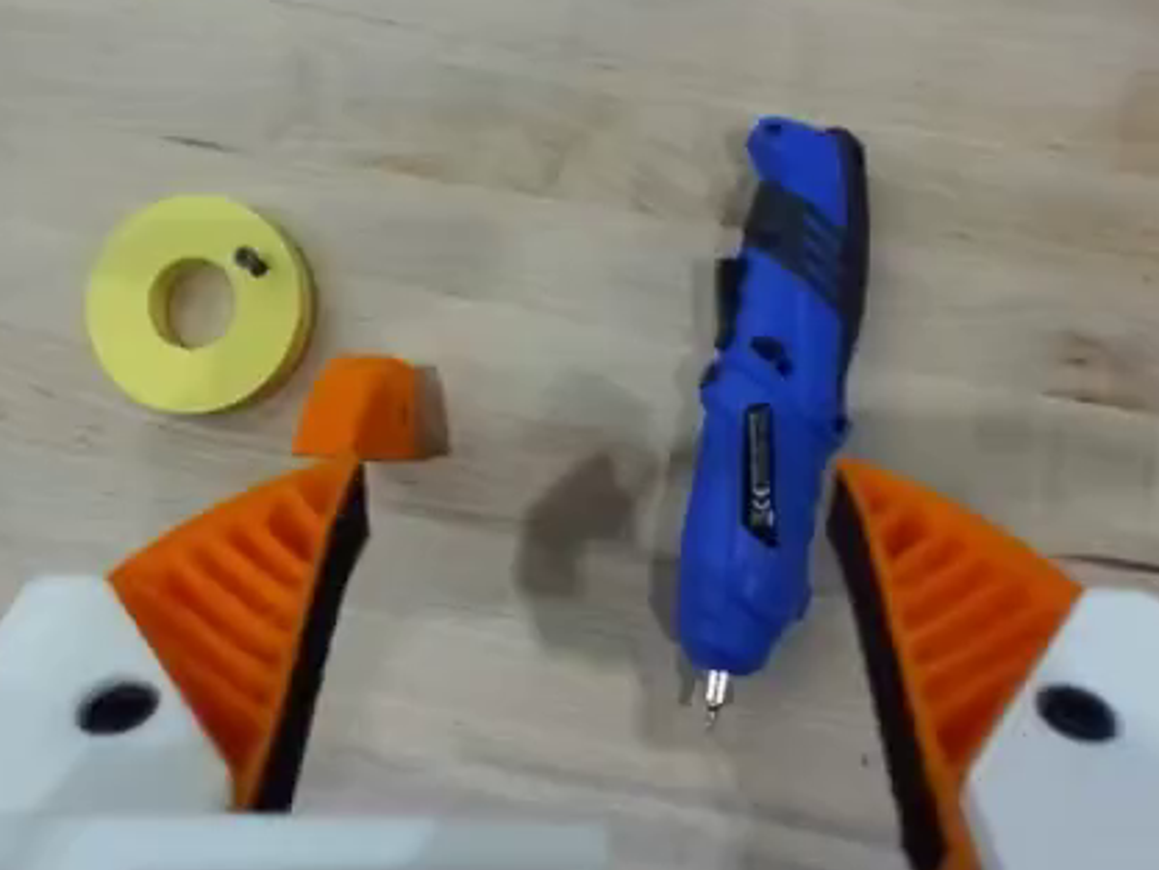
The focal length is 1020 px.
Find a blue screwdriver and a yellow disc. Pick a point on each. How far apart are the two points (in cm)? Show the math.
Blue screwdriver: at (796, 271), depth ≈ 36.5 cm
Yellow disc: at (190, 229), depth ≈ 41.0 cm
Gap across the image ≈ 23.6 cm
Depth gap = 41.0 - 36.5 = 4.5 cm
Straight-line distance = sqrt(gap across the image^2 + depth gap^2) = sqrt(23.6^2 + 4.5^2) = 24.0 cm
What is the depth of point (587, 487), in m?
0.404
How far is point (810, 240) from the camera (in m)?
0.366
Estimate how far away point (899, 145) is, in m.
0.402
